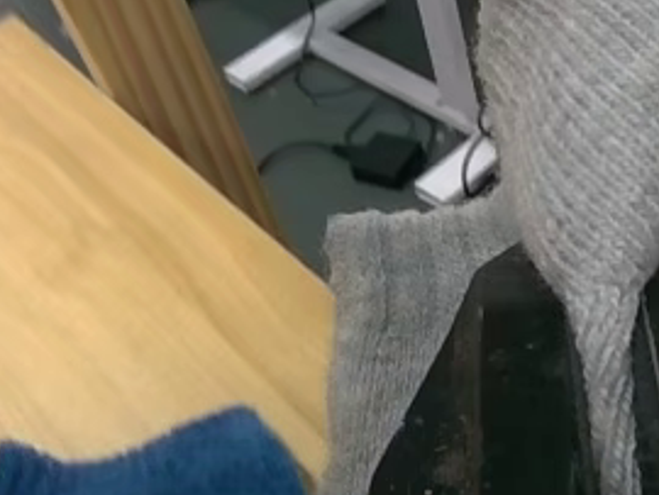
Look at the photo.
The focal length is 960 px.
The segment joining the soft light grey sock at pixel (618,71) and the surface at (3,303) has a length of 31 cm.
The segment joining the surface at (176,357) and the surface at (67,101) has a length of 17 cm.
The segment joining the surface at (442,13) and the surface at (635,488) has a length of 119 cm.
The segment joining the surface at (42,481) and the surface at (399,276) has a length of 19 cm.
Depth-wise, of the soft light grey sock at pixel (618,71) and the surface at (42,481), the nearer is the soft light grey sock at pixel (618,71).
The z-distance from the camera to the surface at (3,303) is 35 cm.
